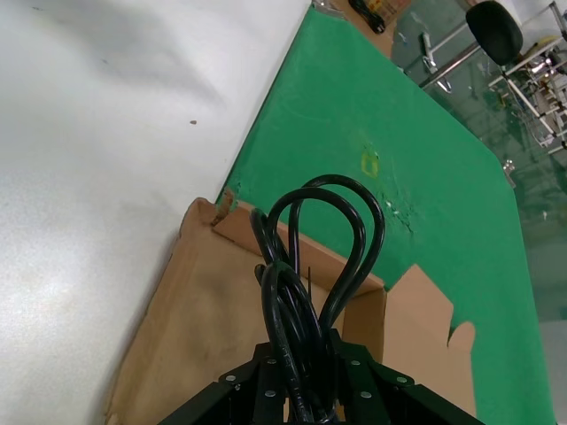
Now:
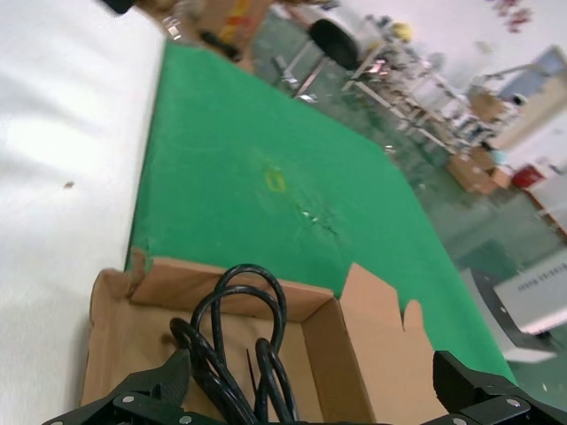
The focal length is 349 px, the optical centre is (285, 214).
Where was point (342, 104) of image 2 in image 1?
[481, 101]
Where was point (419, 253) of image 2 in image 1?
[498, 281]
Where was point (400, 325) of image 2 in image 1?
[444, 340]
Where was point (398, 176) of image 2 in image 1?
[507, 196]
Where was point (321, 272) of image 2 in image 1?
[383, 262]
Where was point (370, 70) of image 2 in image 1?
[531, 68]
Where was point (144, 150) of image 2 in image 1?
[260, 107]
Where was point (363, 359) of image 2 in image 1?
[390, 351]
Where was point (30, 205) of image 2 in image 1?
[162, 131]
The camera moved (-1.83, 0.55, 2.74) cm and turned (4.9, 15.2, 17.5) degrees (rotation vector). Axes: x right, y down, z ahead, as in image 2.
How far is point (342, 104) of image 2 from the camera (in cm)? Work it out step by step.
Match in image 1: (481, 101)
Lens distortion: small
Without the rotation = (481, 101) rotated by (-4.9, -15.2, -17.5) degrees = (338, 107)
Parallax in x = 338 − 342 = -4 px, too small to triangulate
Depth ≈ 395.0 cm
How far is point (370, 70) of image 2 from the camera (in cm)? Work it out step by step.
Match in image 1: (531, 68)
Lens distortion: small
Without the rotation = (531, 68) rotated by (-4.9, -15.2, -17.5) degrees = (367, 72)
Parallax in x = 367 − 370 = -3 px, too small to triangulate
Depth ≈ 460.5 cm
